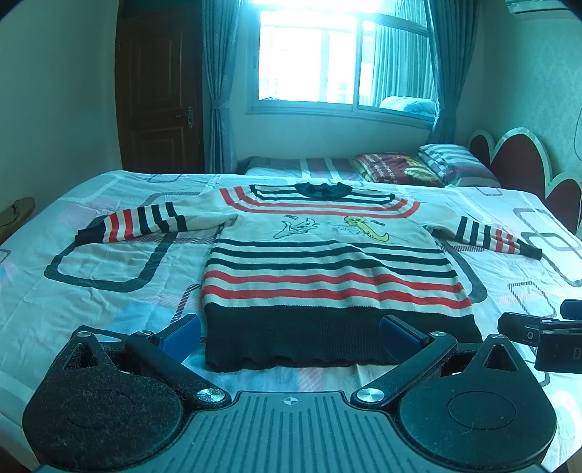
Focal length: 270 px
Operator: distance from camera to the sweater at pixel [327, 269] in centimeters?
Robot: 44.7
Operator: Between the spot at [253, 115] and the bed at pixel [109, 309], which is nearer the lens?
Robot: bed at pixel [109, 309]
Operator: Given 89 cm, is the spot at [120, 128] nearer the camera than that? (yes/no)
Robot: No.
